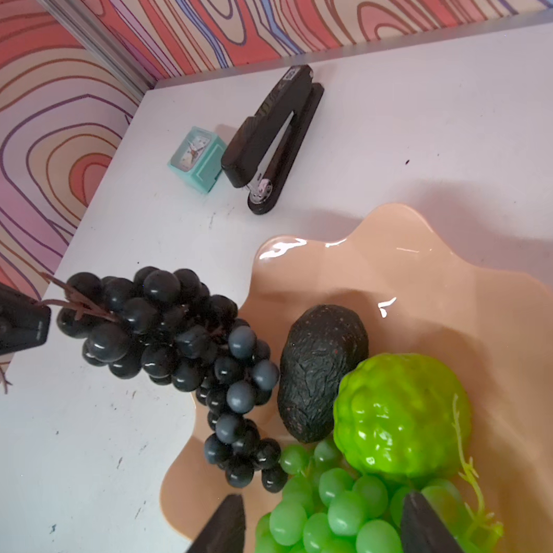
From the camera's view, if a tape measure were pulled out from the black stapler at pixel (257,162) to reach the gripper, which way would it extend, right or left?
A. right
B. left
=> A
Suppose the bumpy lime-green ball at pixel (400,395) stays put and the small teal clock at pixel (194,162) gets nudged toward it. Seen from the camera, does the small teal clock at pixel (194,162) slide right or left?
A. left
B. right
=> B
Suppose a detector swapped the horizontal pixel positions of the small teal clock at pixel (194,162) and the bumpy lime-green ball at pixel (400,395), with x growing rightward. Would the x-value it gives the small teal clock at pixel (194,162) be too small or too large?
A. too large
B. too small
=> A
From the camera's view, which side of the gripper is the black stapler at pixel (257,162) not on, right or left?
A. right
B. left
=> A
Viewed upside down, would the small teal clock at pixel (194,162) look higher in the photo than the dark avocado at pixel (327,338)?
A. yes
B. no
=> B
Applying a synthetic depth-of-field filter focused right near the lens, which would lose more detail, the dark avocado at pixel (327,338) or the small teal clock at pixel (194,162)?
A. the small teal clock
B. the dark avocado
=> A
